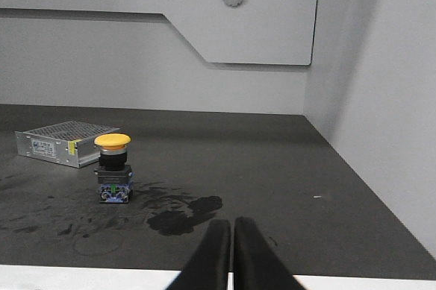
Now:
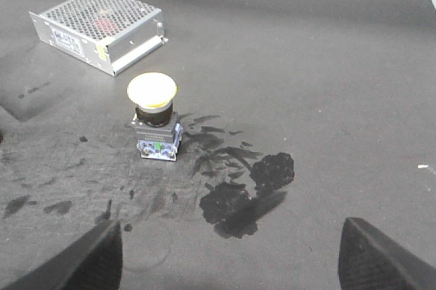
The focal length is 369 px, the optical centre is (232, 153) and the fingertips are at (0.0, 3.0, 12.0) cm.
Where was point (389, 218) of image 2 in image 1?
[294, 220]
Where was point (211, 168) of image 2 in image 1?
[157, 205]
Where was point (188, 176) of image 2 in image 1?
[137, 209]
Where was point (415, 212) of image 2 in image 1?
[313, 216]
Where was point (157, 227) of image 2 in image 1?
[110, 234]
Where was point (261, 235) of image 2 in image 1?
[196, 232]
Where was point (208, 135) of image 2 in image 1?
[155, 190]
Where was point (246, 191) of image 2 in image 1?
[185, 214]
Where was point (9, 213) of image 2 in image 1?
out of view
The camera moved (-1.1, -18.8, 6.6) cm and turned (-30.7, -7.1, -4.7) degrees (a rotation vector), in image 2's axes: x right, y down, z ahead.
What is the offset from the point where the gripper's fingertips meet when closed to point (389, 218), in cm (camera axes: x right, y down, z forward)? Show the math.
Same point in image 1: (294, 220)
Lens distortion: small
Corrected for the turn = (294, 220) rotated by (30.7, 7.1, 4.7) degrees = (350, 22)
Disparity in y = 22 - 218 = -196 px
Pixels from centre = 22 - 153 = -131 px
Depth = (focal length * move down - pixels from centre * move ahead) / disparity = (369 * (-18.8) - (-131) * 6.6) / (-196) = (-6937.2 - (-864.6)) / (-196) = -6072.6 / (-196) = 31.0 cm
Right of the camera = (x - centre x) * depth / focal length = (389 - 232) * 31.0 / 369 = 13.2 cm
Down from the camera = (y - centre y) * depth / focal length = (218 - 153) * 31.0 / 369 = 5.5 cm
Offset = (right, down, depth) - fingertips = (13.2, 5.5, 31.0) - (0.0, 3.0, 12.0) = (13.2, 2.5, 19.0) cm
Would closing now pinch that exact spot? no
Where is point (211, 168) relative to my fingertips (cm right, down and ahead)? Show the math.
Same point in image 1: (157, 205)
Lens distortion: small
Corrected for the turn = (157, 205) rotated by (30.7, 7.1, 4.7) degrees = (205, -5)
Disparity in y = -5 - 168 = -173 px
Pixels from centre = -5 - 153 = -158 px
Depth = (focal length * move down - pixels from centre * move ahead) / disparity = (369 * (-18.8) - (-158) * 6.6) / (-173) = (-6937.2 - (-1042.8)) / (-173) = -5894.4 / (-173) = 34.1 cm
Right of the camera = (x - centre x) * depth / focal length = (211 - 232) * 34.1 / 369 = -1.9 cm
Down from the camera = (y - centre y) * depth / focal length = (168 - 153) * 34.1 / 369 = 1.4 cm
Offset = (right, down, depth) - fingertips = (-1.9, 1.4, 34.1) - (0.0, 3.0, 12.0) = (-1.9, -1.6, 22.1) cm
Would closing now pinch that exact spot? no
